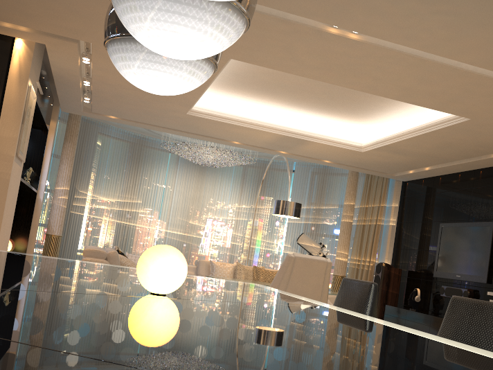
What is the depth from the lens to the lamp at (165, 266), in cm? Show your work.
Edge pixels: (136, 269), (187, 269)
Physical size across the view ~ 12.9 cm
Apparent size = 187 - 136 = 51 px
Focal length ~ 610 px
Distance from the camera = focal length * physical size / apparent size = 610 * 12.9 / 51 = 154.3 cm
